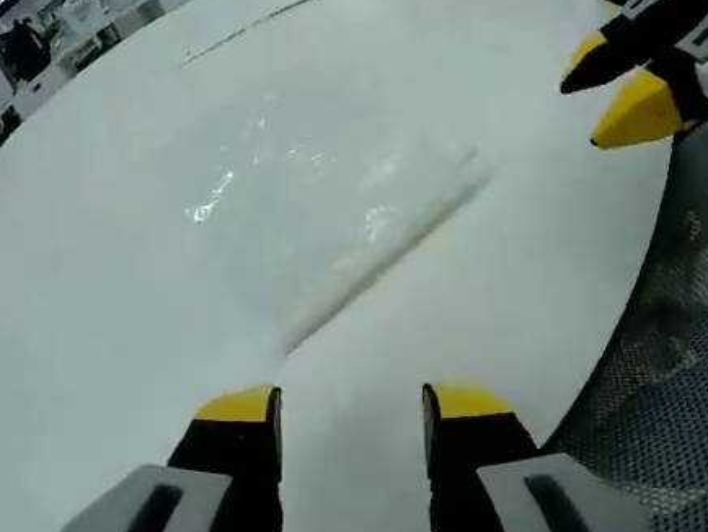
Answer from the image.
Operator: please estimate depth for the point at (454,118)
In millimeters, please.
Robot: 247 mm or so.
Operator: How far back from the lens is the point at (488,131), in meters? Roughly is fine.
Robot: Estimated at 0.23 m.
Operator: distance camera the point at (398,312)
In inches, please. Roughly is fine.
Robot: About 7 in from the camera.
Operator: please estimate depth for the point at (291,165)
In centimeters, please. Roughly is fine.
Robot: 25 cm.
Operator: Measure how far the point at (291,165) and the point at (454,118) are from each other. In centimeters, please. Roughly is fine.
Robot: About 13 cm apart.
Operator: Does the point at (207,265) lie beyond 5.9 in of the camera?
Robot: yep
